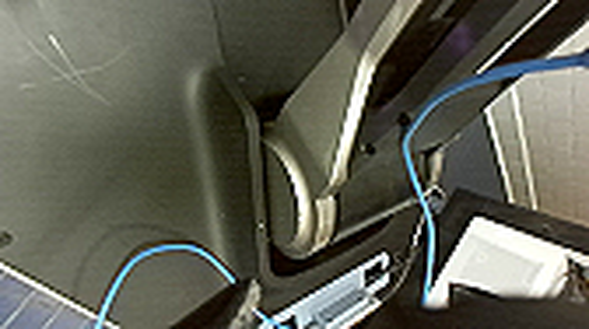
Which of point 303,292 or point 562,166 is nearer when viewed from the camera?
point 303,292

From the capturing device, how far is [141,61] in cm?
23.6

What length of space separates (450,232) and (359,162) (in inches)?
32.02

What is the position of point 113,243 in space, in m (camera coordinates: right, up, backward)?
(-0.137, -0.055, -0.244)

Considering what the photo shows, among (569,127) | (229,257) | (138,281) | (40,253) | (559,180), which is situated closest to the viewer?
(40,253)

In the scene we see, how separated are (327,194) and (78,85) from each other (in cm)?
19.2

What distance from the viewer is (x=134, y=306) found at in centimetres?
26.0

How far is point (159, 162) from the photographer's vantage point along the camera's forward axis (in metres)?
0.254

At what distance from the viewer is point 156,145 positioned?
0.821 feet

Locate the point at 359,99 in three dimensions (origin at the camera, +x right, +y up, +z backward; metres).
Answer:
(0.044, 0.047, -0.201)

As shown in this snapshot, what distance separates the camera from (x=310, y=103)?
227 millimetres

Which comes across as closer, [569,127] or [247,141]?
[247,141]

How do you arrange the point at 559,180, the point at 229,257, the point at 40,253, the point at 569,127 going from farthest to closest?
the point at 559,180, the point at 569,127, the point at 229,257, the point at 40,253

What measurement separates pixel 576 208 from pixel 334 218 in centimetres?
171.3

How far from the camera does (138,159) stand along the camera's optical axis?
0.802 feet

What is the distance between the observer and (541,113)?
1.138 metres

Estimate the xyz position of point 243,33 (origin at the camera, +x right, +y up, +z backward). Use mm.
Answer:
(-46, 140, -313)

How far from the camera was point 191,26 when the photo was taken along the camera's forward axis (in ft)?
0.830

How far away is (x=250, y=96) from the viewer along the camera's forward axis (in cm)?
32.0

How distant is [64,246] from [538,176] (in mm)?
1739

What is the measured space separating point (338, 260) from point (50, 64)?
0.316 meters

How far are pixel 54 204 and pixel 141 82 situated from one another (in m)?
0.107

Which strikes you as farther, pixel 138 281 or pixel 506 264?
pixel 506 264
